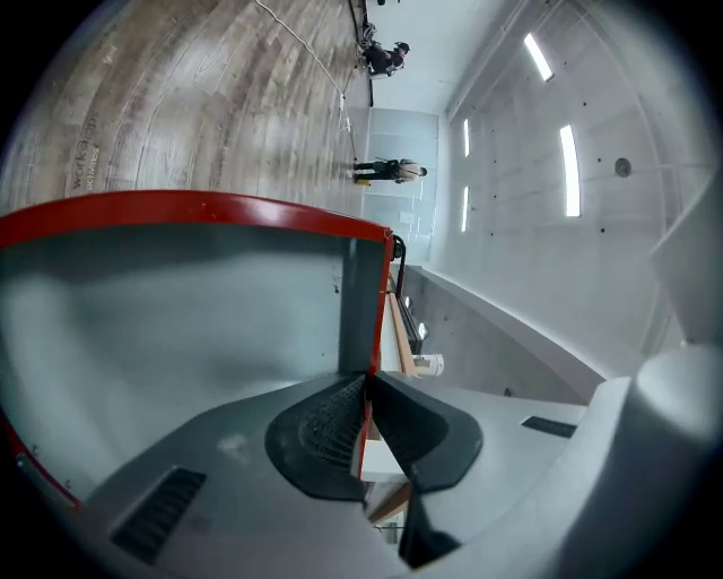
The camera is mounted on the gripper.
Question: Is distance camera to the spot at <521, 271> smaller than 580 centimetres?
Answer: yes

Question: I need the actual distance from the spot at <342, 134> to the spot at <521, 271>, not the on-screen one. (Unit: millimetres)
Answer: Somewhere around 3928 millimetres.

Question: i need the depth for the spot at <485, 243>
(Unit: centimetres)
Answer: 381.3 centimetres from the camera.

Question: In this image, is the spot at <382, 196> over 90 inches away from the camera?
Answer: yes

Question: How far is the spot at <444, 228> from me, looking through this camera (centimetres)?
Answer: Around 472.9 centimetres.

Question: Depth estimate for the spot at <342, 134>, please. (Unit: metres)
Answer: About 1.924 metres from the camera.

